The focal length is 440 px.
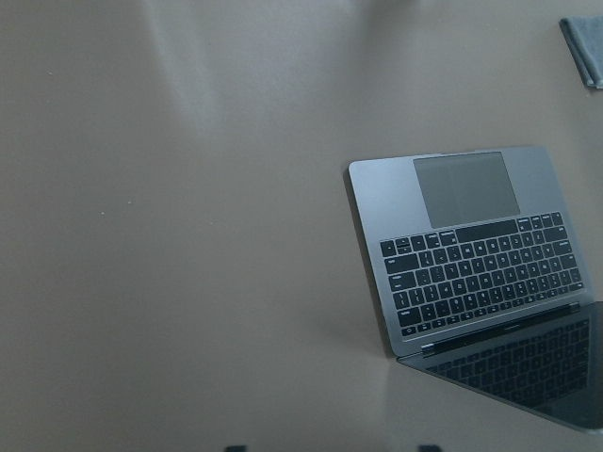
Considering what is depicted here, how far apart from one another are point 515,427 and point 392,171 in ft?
1.023

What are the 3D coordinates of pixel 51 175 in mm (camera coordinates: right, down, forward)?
(-219, -46, 383)

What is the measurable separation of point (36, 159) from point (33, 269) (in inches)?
3.84

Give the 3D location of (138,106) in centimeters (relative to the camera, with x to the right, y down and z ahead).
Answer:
(-15.8, -11.8, 42.6)

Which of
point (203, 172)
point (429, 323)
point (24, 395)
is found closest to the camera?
point (24, 395)

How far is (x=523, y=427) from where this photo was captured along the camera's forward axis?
48.0 cm

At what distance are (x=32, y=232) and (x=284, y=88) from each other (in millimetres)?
286

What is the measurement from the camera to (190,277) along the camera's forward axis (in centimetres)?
40.2

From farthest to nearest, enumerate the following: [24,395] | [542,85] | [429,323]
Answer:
[542,85]
[429,323]
[24,395]

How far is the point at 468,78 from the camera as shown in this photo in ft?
1.934

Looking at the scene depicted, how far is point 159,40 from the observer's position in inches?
17.78

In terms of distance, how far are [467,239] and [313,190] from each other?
0.630ft

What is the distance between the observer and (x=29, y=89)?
1.298 ft

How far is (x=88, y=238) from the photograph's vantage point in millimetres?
381

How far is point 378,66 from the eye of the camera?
1.779ft

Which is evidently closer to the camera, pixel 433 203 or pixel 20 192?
pixel 20 192

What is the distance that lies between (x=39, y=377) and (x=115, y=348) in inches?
2.28

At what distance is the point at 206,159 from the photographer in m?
0.436

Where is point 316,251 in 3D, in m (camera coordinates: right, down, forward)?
(0.015, 0.024, 0.450)

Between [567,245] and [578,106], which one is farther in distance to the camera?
[578,106]

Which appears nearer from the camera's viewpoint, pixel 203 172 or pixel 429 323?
pixel 203 172

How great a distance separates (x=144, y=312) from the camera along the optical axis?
38.1 cm

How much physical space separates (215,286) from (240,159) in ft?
0.434
